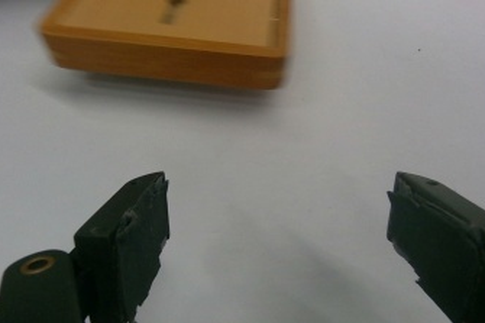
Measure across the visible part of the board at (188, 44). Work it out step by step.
True size ~ 12.0 cm
Edges: (45, 44), (287, 44)
Size in pixels = 287 - 45 = 242 px
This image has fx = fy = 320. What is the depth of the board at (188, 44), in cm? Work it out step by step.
Depth = focal length * true size / size in pixels = 320 * 12.0 / 242 = 15.9 cm
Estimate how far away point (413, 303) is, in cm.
12.1
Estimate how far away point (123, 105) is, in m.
0.170
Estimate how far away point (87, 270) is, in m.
0.064
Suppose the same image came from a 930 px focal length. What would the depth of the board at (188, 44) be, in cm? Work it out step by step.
Depth = focal length * true size / size in pixels = 930 * 12.0 / 242 = 46.1 cm
